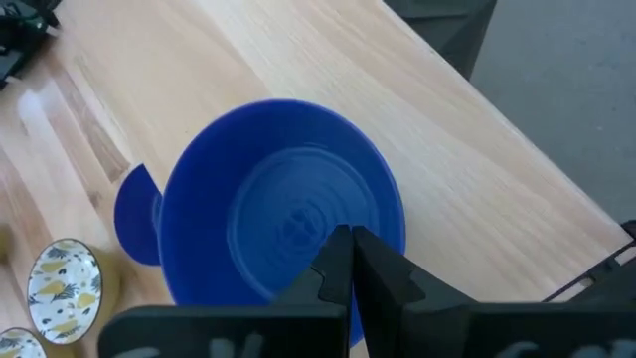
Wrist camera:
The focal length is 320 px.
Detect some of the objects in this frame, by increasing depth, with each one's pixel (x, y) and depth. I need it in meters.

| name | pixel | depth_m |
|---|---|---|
| blue plastic bowl | [249, 203] | 0.162 |
| pineapple print cup | [74, 285] | 0.420 |

